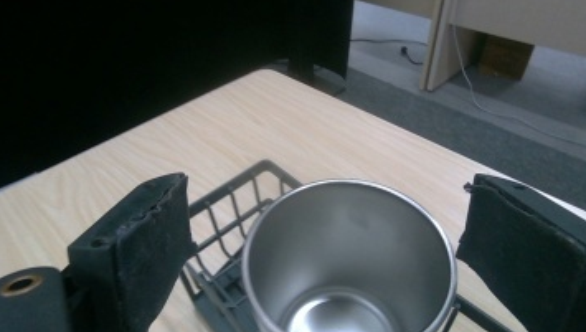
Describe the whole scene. A gripper with two dark fingers is positioned around an open metal cup above a pale wood-grain table. A dark wire basket or rack is next to the cup. Beyond the table are a large black area, a grey floor and a cable hanging near some furniture.
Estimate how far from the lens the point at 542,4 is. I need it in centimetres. 120.7
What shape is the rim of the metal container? Round
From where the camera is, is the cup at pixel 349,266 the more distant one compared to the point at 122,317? Yes.
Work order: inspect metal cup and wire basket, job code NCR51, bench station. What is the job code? NCR51
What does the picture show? A shiny metal cup sits between two dark gripper fingers, with a dark wire basket beside it on a light wooden table.
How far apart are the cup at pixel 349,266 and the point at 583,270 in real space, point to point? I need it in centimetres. 14.7
